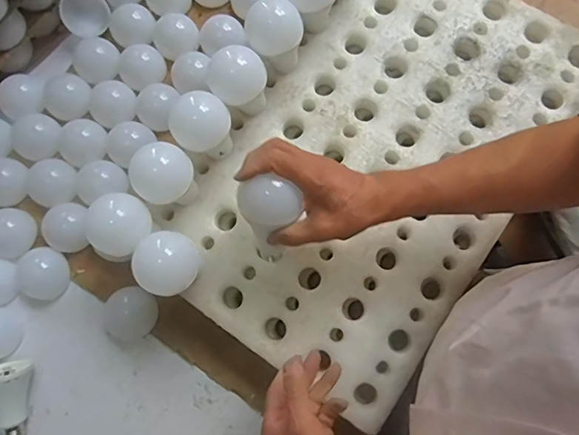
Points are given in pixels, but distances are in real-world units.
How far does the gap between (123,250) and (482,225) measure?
0.400m

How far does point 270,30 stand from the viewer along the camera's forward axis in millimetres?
523

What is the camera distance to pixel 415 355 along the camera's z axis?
52.6 centimetres

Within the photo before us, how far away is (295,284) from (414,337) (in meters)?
0.147

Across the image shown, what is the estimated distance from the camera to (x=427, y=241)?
1.796 feet

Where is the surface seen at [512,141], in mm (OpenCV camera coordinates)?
(201, -68, 417)

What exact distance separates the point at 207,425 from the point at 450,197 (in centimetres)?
40.6

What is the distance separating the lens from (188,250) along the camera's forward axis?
1.601ft

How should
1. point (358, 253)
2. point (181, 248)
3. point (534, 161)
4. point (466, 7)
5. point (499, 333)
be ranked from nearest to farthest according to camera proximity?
point (499, 333), point (534, 161), point (181, 248), point (358, 253), point (466, 7)

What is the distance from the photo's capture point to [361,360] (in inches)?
20.64

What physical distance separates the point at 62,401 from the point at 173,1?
22.33 inches

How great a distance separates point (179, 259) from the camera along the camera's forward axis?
1.571 ft

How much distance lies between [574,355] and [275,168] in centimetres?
26.1

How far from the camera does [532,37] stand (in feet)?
2.006

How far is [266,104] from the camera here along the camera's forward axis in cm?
58.4

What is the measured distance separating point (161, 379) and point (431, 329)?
34.0 cm

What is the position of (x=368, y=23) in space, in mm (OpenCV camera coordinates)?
(105, -256, 612)

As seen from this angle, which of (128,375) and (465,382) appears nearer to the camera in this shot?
(465,382)

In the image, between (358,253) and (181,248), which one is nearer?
(181,248)

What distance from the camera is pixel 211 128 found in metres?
0.508

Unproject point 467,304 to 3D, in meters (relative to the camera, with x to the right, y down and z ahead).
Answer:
(0.177, 0.086, 0.464)

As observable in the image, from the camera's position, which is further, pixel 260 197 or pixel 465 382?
pixel 260 197

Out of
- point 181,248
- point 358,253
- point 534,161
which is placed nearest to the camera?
point 534,161
